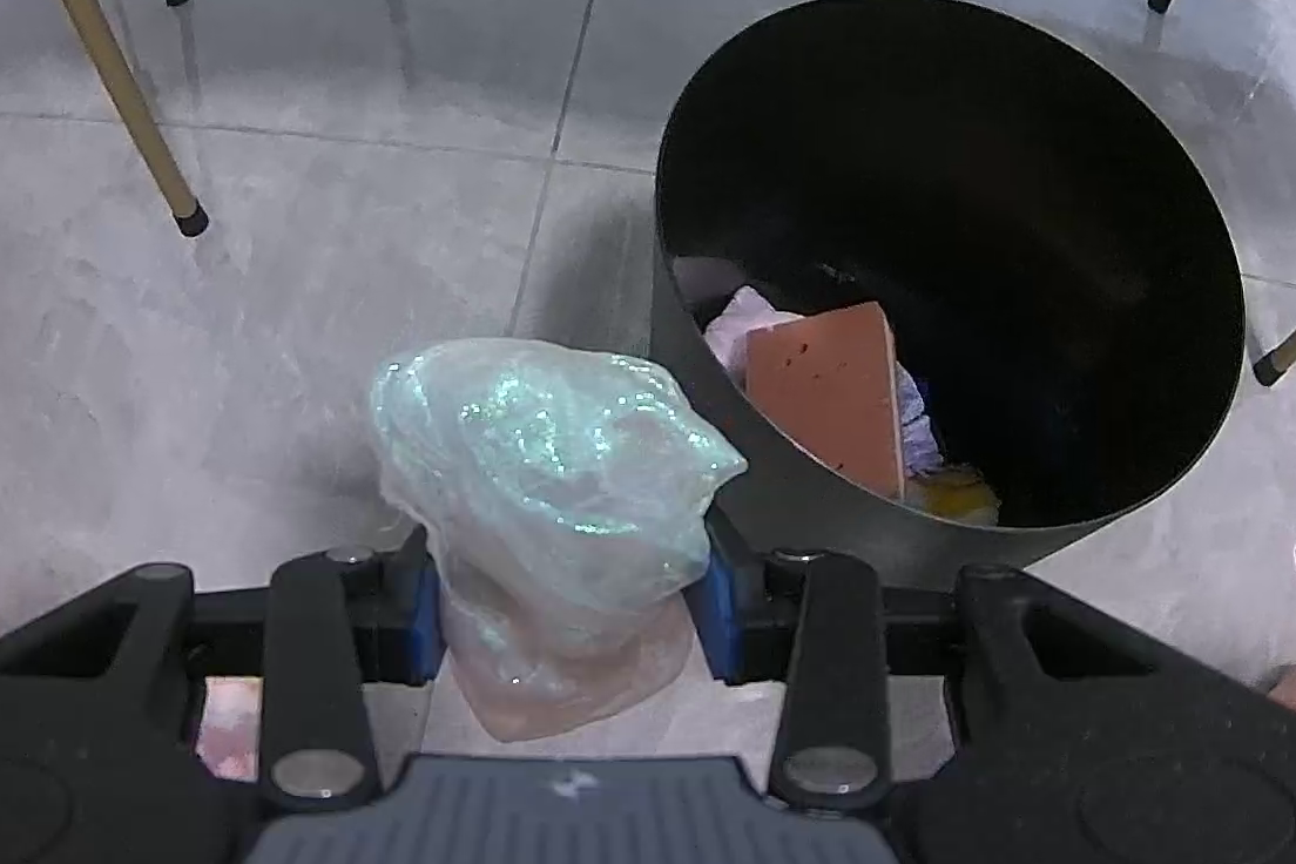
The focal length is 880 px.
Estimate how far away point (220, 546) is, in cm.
48.4
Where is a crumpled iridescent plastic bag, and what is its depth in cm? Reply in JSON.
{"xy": [553, 480], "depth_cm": 12.5}
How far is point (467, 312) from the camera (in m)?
0.560
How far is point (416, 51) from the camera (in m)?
0.681
